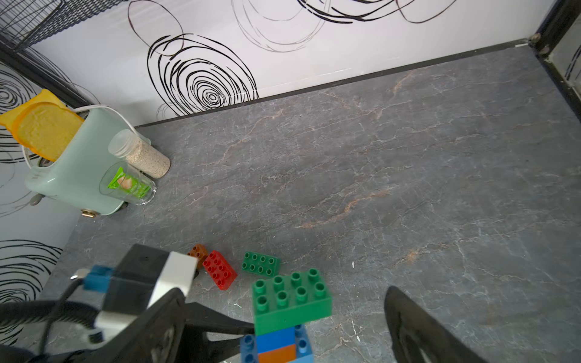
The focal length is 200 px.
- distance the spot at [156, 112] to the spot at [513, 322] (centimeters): 92.9
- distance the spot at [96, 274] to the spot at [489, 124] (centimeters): 54.1
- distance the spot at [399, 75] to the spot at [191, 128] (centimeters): 56.5
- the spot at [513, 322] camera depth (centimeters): 24.3
